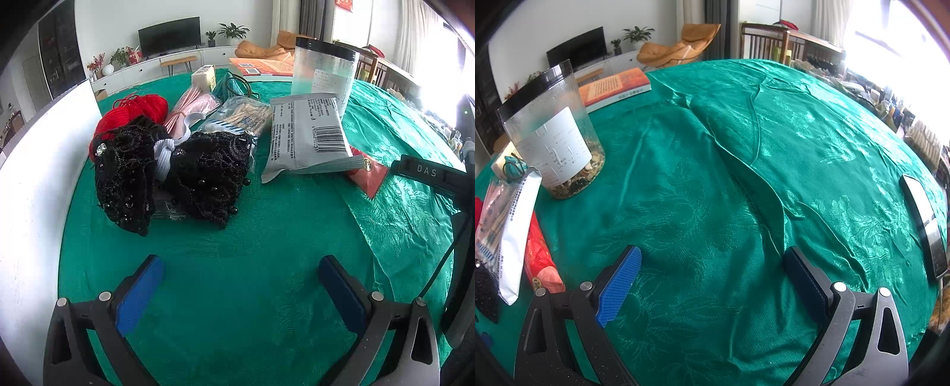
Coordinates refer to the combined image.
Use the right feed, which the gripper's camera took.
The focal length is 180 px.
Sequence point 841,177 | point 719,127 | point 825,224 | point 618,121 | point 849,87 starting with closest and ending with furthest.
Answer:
point 825,224
point 841,177
point 719,127
point 618,121
point 849,87

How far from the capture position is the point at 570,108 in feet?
0.347

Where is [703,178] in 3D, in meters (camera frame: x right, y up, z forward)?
(-0.006, 0.016, 0.156)

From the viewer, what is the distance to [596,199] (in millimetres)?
145

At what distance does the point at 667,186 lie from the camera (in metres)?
0.151

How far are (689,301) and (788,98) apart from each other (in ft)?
1.070

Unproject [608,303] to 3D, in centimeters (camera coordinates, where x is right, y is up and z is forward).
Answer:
(-4.6, -4.9, 6.4)

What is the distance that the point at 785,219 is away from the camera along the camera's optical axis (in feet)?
0.395

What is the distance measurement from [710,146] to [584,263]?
15.5 cm

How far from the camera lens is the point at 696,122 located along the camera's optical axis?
206mm

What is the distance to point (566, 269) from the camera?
0.104m

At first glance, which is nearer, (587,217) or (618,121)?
(587,217)

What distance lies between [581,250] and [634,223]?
0.053m

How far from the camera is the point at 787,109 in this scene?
0.238 metres

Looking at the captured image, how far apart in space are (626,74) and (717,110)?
27.3 cm

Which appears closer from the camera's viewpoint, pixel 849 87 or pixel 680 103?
pixel 680 103

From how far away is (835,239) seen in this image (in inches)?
4.49

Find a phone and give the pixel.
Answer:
(927, 229)
